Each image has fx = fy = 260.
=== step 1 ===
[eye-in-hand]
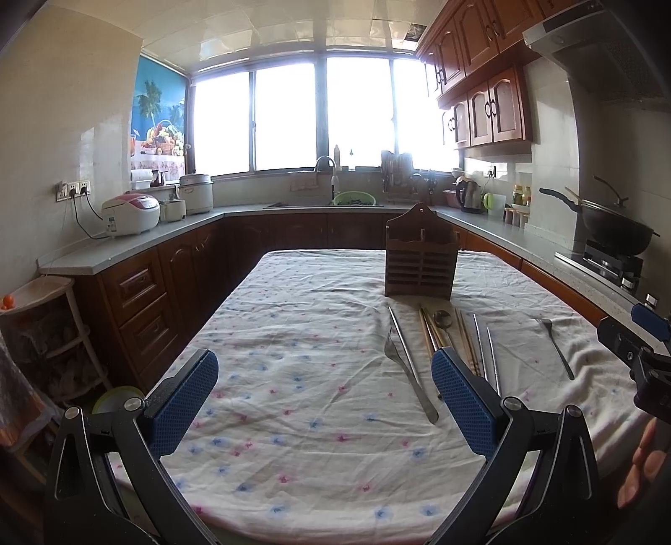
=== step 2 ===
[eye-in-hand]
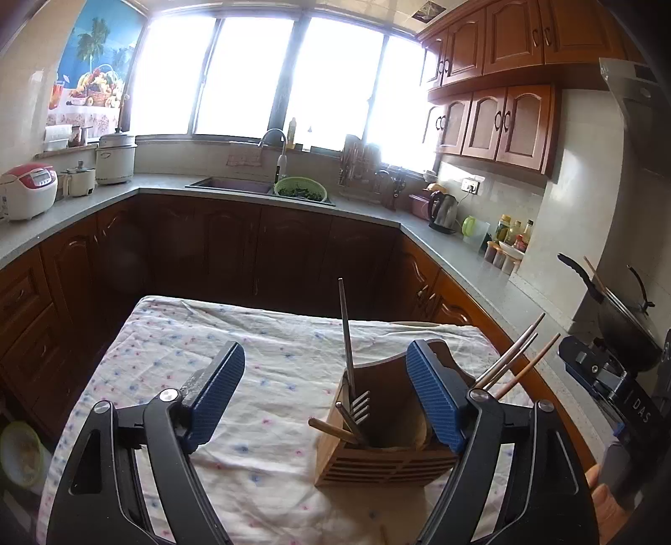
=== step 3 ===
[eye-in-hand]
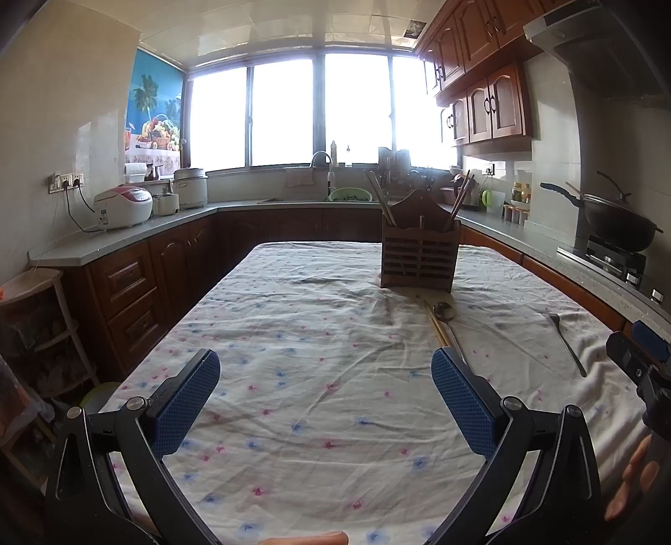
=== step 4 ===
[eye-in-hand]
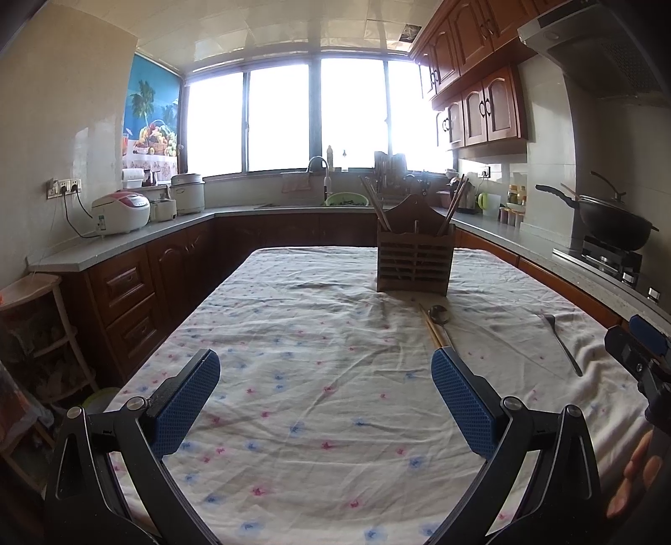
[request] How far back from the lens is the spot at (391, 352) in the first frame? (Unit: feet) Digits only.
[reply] 1.1
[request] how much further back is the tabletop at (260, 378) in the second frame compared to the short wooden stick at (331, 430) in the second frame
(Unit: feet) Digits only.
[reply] 0.6
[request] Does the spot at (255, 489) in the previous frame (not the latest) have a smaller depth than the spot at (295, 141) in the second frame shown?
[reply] Yes.
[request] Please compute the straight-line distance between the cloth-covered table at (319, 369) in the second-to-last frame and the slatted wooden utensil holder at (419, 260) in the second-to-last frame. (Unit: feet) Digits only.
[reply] 0.9
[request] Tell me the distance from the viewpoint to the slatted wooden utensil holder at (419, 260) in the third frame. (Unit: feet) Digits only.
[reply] 1.5
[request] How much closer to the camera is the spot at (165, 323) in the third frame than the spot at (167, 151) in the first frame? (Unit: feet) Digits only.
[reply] 2.4
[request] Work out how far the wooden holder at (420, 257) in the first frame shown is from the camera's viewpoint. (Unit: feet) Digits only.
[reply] 1.6
